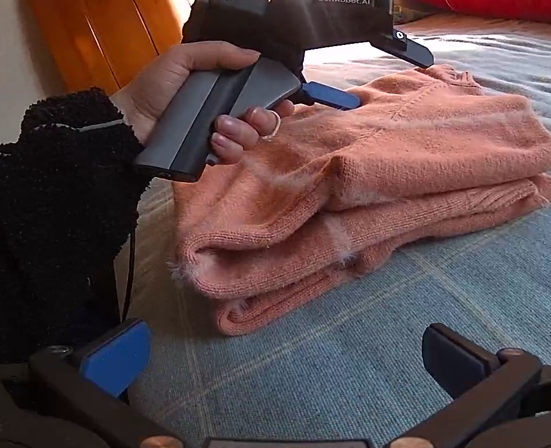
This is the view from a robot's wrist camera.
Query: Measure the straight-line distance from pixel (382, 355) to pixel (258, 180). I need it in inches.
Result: 5.7 in.
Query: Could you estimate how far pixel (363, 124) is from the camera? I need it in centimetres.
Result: 27.5 cm.
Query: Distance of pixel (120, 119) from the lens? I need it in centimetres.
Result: 25.0 cm.
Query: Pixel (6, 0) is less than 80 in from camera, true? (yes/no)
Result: Yes.
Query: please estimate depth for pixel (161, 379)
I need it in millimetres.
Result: 226 mm.
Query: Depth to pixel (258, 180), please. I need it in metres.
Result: 0.280 m.
